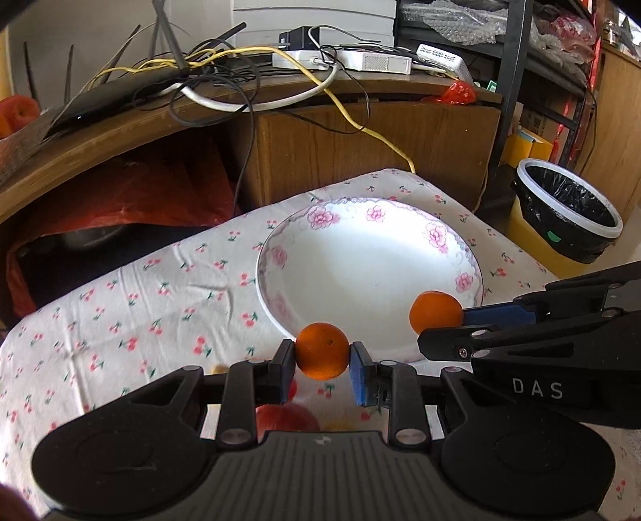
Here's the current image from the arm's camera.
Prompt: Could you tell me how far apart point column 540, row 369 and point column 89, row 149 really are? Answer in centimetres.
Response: 32.7 centimetres.

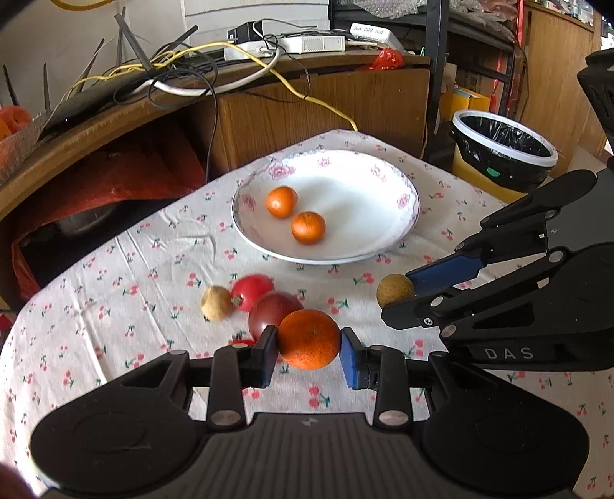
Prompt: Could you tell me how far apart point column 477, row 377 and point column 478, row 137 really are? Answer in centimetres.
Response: 53.2 centimetres.

